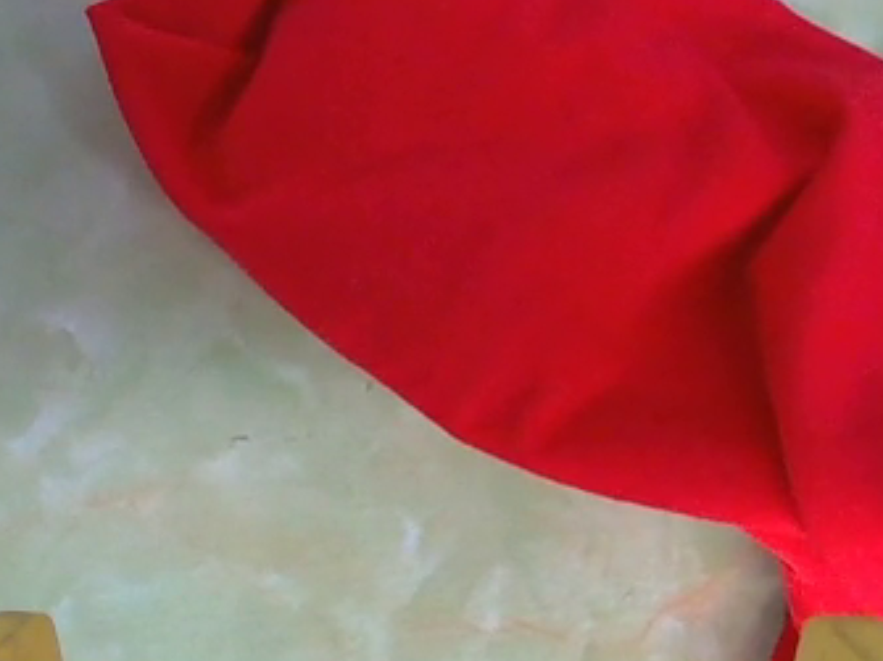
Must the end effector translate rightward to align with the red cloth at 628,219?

yes

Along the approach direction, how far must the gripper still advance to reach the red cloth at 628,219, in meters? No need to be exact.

0.09

